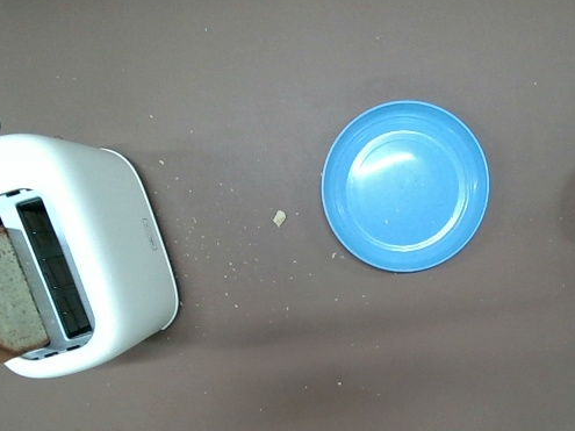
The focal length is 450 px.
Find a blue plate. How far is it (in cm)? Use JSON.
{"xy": [405, 177], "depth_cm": 54.0}
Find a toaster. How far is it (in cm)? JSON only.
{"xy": [70, 202], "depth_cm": 39.6}
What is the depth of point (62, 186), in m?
0.394
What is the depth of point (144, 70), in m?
0.528
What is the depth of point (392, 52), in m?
0.528
